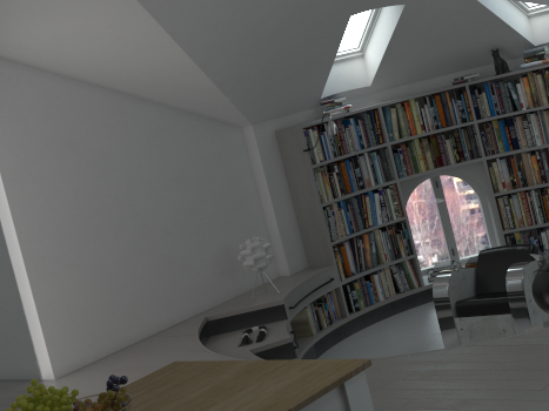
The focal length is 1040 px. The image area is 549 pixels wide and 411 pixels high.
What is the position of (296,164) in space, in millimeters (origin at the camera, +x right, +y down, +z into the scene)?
(215, -388, 9943)

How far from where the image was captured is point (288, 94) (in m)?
9.77

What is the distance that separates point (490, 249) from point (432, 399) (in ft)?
11.5

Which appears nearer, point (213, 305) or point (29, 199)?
point (29, 199)

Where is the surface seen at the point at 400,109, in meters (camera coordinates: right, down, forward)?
(1.26, -0.96, 10.32)

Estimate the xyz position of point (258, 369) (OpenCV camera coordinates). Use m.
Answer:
(-0.06, 0.59, 3.81)

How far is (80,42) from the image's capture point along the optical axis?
7.72 metres

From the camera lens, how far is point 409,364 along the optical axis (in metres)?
6.16

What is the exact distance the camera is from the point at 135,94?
29.5 ft

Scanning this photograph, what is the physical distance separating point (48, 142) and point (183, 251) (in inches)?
63.1

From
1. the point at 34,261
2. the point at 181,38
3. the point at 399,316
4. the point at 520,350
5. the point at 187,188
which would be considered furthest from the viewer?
the point at 399,316

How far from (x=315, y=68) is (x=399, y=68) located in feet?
3.58

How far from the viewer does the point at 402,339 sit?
9.37 m

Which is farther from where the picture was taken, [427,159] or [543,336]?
[427,159]

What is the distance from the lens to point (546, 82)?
9930 mm

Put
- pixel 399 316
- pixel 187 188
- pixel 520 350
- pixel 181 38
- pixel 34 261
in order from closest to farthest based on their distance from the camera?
pixel 520 350 → pixel 181 38 → pixel 34 261 → pixel 187 188 → pixel 399 316

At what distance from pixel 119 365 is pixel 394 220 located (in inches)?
134

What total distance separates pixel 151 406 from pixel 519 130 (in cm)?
727

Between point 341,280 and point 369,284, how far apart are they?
338 millimetres

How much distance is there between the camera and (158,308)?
29.5 ft

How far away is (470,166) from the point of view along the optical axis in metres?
10.7

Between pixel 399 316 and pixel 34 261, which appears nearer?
pixel 34 261

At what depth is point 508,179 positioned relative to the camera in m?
10.3
